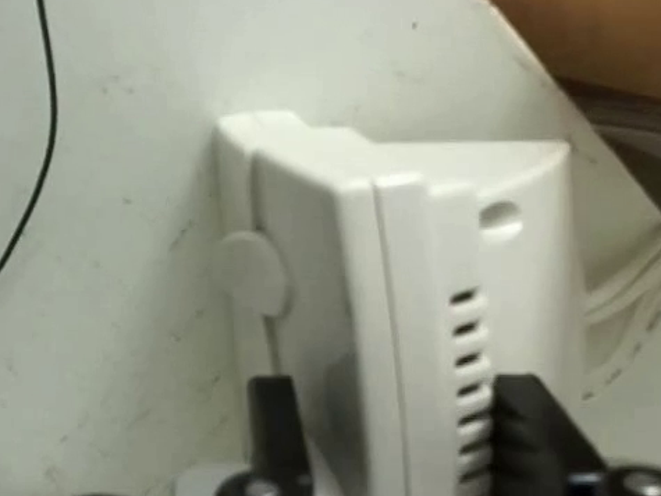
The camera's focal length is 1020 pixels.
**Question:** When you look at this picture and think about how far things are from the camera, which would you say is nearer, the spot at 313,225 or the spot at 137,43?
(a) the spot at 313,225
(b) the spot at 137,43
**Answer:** a

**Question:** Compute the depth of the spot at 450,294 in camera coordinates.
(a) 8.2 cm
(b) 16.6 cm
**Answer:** b

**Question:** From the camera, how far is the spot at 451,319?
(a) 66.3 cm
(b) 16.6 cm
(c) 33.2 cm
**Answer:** b

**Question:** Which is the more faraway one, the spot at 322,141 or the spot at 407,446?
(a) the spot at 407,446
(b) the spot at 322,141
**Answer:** b

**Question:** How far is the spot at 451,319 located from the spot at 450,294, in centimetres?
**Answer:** 0.4 cm

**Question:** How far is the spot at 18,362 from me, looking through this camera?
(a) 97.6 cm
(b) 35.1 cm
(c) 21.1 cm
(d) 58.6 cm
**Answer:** c

